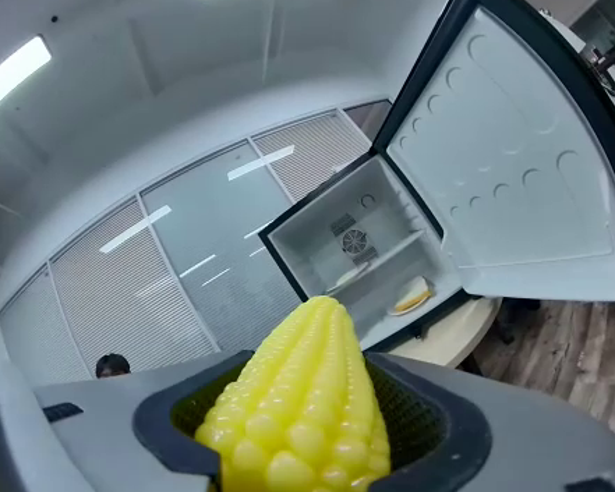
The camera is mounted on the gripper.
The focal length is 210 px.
Input: If you stretched a string from the open mini fridge at pixel <353, 244> straight to pixel <141, 325>, how long would it be?
Output: About 1.59 metres.
Input: depth from camera for the open mini fridge at pixel <353, 244>
Output: About 0.72 metres.
Input: I need to know: is pixel <141, 325> over 2 metres from the camera? Answer yes or no.
Output: No.
Input: Report the point-to-point distance between pixel <216, 297> and pixel <458, 264>.
Output: About 1.46 metres.
Input: please estimate depth for pixel <216, 297>
Output: About 1.43 metres.
Input: For the log: distance between pixel <414, 205> and pixel <314, 78>?
Output: About 2.69 metres.
Input: Estimate the distance that separates pixel <117, 312> and pixel <329, 135>.
Output: About 2.49 metres.
Input: Which is nearer to us in this shot, pixel <314, 78> or pixel <414, 205>?
Output: Pixel <414, 205>.
